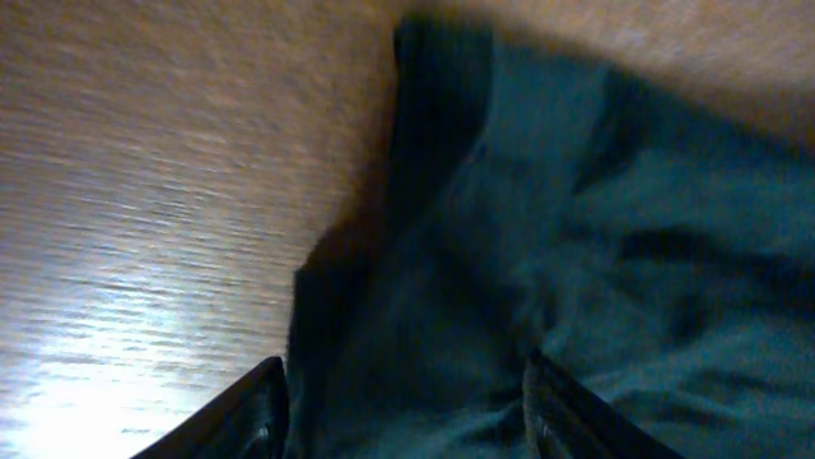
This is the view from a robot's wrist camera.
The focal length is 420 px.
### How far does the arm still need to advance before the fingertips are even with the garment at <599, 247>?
2.1 centimeters

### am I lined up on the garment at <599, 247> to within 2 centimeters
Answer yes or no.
no

